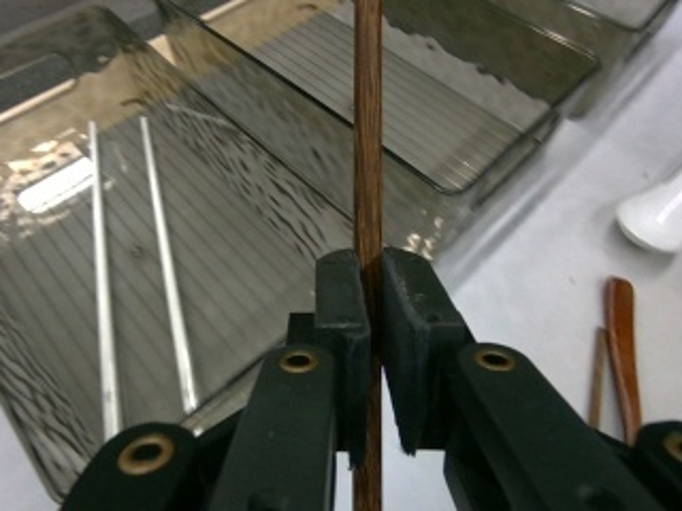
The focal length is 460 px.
Which has the lower depth value, the spot at pixel (45,237) or the spot at pixel (429,182)? Tell me briefly. -> The spot at pixel (429,182), I think.
what is distance of the spot at pixel (235,343) to the camera
Tell me briefly. -> Estimated at 25.7 centimetres.
Report the depth value at the spot at pixel (303,301). Tell me briefly. -> Looks like 27.2 centimetres.
Which is at a greater distance from the camera, the spot at pixel (401,120) or the spot at pixel (141,301)? Tell me briefly. -> The spot at pixel (401,120) lies farther out.
Looking at this photo, what's the depth of the spot at pixel (280,207)? Tell me briefly. -> That's 26.8 centimetres.
What's the distance between the spot at pixel (303,301) and the spot at pixel (45,237)? Tell me briefly. -> It comes to 17.0 centimetres.
